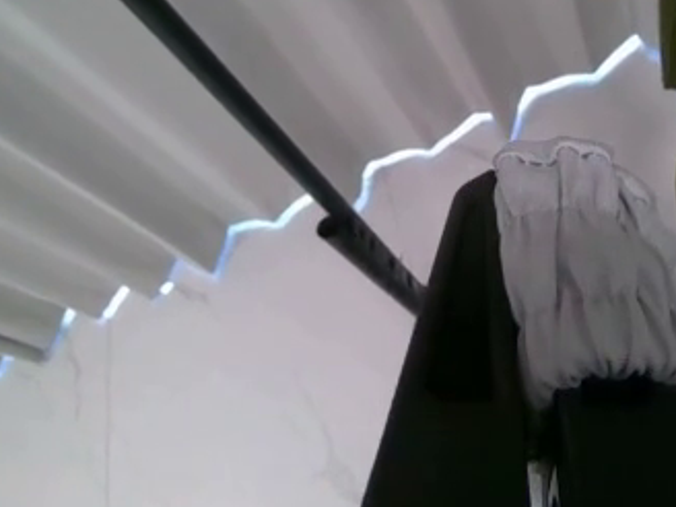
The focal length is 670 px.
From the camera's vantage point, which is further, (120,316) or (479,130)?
(120,316)

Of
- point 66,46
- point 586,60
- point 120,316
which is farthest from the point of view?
point 120,316

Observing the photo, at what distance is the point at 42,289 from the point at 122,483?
0.485 m

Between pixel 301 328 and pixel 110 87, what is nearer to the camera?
pixel 110 87

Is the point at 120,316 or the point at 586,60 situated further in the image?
the point at 120,316

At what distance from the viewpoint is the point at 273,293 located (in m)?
1.595

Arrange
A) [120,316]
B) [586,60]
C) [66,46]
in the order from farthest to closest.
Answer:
[120,316]
[586,60]
[66,46]

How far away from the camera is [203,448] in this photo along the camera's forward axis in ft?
4.942

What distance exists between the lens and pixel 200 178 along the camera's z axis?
1557 millimetres

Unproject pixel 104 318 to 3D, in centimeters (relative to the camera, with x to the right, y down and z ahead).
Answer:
(-57.5, 16.0, 181.8)

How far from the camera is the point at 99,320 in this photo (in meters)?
1.823

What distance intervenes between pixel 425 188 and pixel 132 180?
62.7 cm

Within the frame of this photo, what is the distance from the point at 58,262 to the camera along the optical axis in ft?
5.351

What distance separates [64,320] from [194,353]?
42.4cm

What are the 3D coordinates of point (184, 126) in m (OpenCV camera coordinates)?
(-0.303, -0.260, 1.411)

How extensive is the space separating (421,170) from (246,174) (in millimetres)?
398

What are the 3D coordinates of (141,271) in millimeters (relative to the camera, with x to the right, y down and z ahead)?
(-457, 38, 1702)

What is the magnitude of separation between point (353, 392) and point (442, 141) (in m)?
0.606

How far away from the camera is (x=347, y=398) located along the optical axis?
1.389 m

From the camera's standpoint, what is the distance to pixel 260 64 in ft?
4.216

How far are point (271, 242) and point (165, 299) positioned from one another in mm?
306

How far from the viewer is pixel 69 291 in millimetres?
1723

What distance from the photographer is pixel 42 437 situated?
68.44 inches
